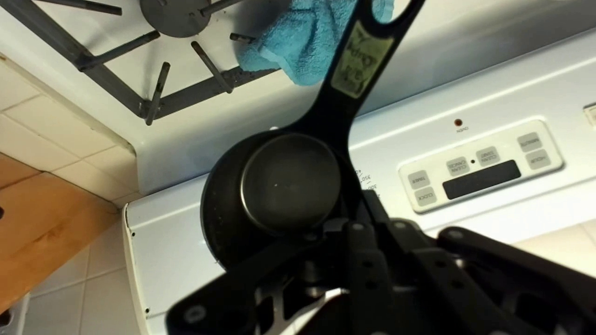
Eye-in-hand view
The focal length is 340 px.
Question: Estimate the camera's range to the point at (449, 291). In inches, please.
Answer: 3.4

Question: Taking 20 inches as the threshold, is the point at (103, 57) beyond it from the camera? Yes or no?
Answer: No

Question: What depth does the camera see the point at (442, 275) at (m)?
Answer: 0.092

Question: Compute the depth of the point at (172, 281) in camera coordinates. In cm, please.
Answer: 40.0

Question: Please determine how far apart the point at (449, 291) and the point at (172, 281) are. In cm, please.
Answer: 37.9

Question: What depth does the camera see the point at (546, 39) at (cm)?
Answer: 40.7

